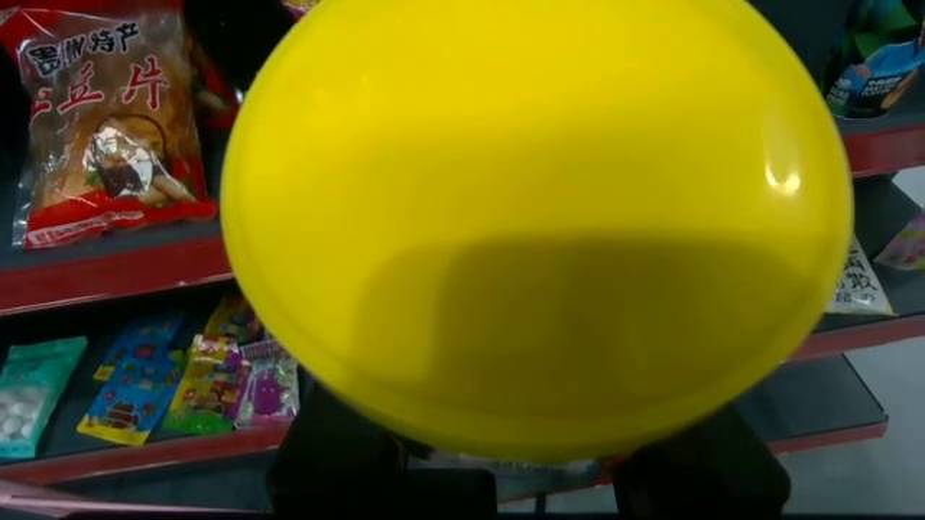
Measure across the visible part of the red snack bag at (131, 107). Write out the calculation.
Physical span ≈ 14.2 cm
Edge pixels: (31, 126), (191, 97)
Span in the image = √((191 - 31)² + (126 - 97)²) = 163 px
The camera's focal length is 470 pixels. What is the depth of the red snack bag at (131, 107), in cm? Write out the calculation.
Depth = focal length · physical span / span in the image = 470 · 14.2 / 163 = 40.9 cm
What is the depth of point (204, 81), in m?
0.505
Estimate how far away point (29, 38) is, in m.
0.431
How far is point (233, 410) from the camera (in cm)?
72.7
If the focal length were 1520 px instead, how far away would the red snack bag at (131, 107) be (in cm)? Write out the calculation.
Depth = focal length · physical span / span in the image = 1520 · 14.2 / 163 = 132.4 cm
